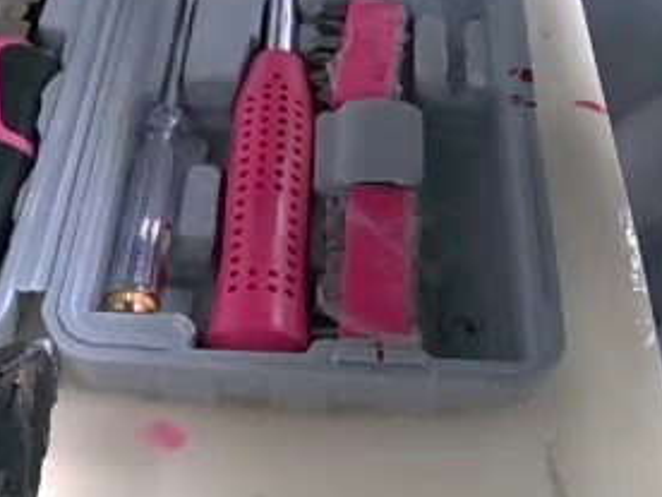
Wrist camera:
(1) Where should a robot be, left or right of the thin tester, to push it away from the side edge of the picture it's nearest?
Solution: Left
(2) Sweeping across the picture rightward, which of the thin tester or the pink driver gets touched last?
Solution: The pink driver
